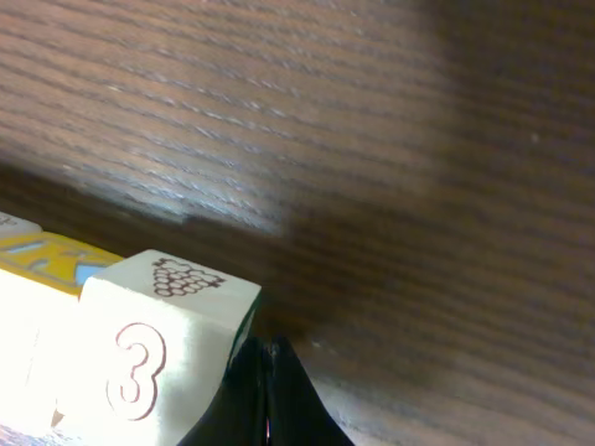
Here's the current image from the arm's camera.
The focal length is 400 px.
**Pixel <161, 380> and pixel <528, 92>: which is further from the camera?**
Pixel <528, 92>

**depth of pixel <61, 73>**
Approximately 10 cm

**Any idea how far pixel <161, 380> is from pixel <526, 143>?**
Approximately 9 cm

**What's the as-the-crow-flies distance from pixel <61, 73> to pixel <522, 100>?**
Approximately 11 cm

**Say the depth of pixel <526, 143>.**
Approximately 9 cm

